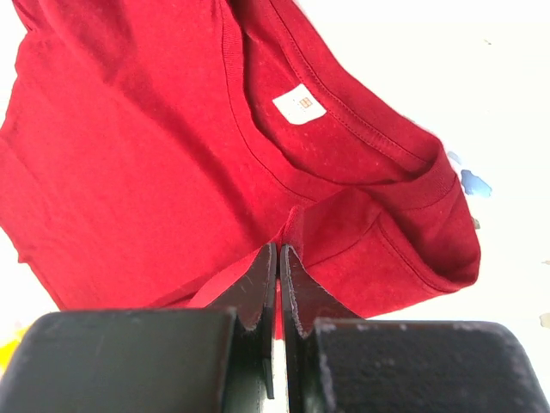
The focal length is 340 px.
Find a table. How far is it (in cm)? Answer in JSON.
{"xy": [447, 52], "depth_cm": 18.2}
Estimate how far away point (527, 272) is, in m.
0.203
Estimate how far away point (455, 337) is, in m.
0.032
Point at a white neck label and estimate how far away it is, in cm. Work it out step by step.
Pixel: (300, 105)
Edges: (287, 93), (310, 120)
Span in the image = √((310 - 287)² + (120 - 93)²) = 35 px
Physical span ≈ 2.3 cm
Depth = focal length · physical span / span in the image = 340 · 2.3 / 35 = 22.3 cm
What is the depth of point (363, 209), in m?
0.224
